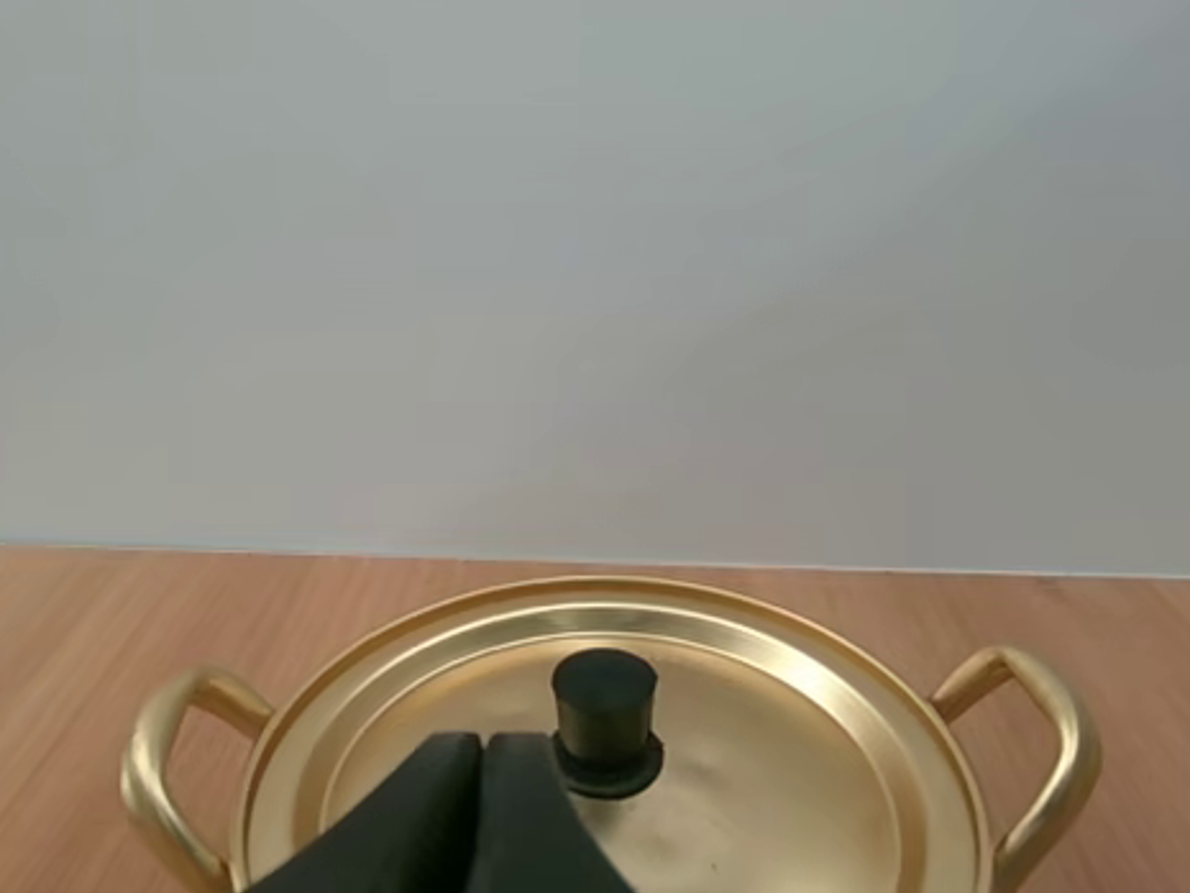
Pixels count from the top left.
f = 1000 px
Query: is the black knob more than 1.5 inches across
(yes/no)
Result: no
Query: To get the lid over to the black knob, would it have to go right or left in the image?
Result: left
